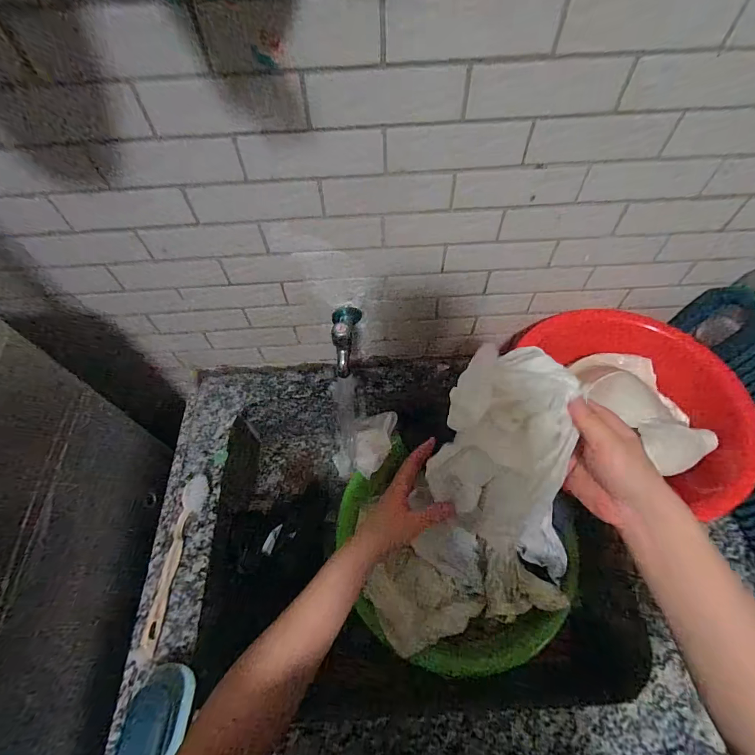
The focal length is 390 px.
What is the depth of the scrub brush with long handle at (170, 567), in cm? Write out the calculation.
Endpoints: (201, 475), (141, 652)
True size ≈ 27.2 cm
Size in pixels = √((201 − 141)² + (652 − 475)²) = 187 px
Distance from the camera = focal length × true size ÷ size in pixels = 390 × 27.2 ÷ 187 = 56.7 cm
